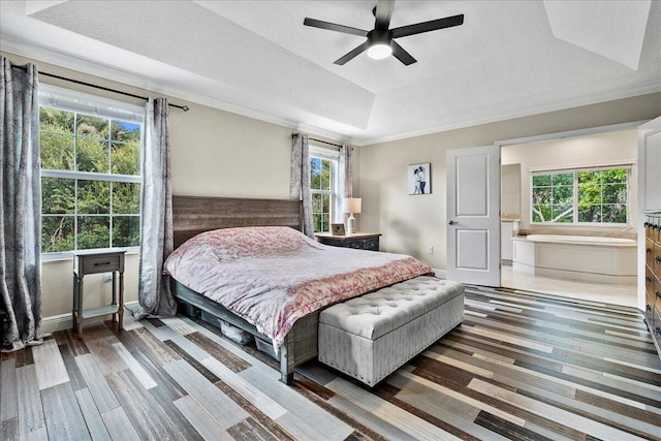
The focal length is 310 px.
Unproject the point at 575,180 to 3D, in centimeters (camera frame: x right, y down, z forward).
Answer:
(485, -80, 621)

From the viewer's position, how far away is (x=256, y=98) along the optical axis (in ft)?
12.4

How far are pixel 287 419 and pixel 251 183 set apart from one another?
3.14 metres

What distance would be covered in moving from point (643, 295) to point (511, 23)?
3.15m

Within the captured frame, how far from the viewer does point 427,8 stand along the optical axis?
2.69 meters

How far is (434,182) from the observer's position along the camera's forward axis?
16.9 ft

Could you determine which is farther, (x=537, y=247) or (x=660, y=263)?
(x=537, y=247)

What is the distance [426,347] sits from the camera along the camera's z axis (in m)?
2.38

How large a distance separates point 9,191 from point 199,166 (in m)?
1.64

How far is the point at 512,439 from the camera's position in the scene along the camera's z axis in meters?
1.50

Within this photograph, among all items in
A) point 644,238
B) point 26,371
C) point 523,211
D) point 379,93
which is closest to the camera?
point 26,371

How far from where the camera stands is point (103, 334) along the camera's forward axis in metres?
2.79

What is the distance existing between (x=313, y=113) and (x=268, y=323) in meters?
3.08

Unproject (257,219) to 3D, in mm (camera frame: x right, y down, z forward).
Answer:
(-974, -14, 4203)

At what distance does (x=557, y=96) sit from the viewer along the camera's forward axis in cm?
387

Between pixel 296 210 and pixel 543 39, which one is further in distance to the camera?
pixel 296 210

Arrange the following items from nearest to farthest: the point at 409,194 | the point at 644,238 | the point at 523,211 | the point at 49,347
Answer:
the point at 49,347
the point at 644,238
the point at 409,194
the point at 523,211

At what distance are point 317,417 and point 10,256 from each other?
8.87 ft

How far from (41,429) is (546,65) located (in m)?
5.09

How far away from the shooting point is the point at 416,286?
2.73 meters

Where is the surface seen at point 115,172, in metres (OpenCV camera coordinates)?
(-2.23, -0.49, 3.25)

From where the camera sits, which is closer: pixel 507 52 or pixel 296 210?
pixel 507 52

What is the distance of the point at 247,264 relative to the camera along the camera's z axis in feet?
9.18
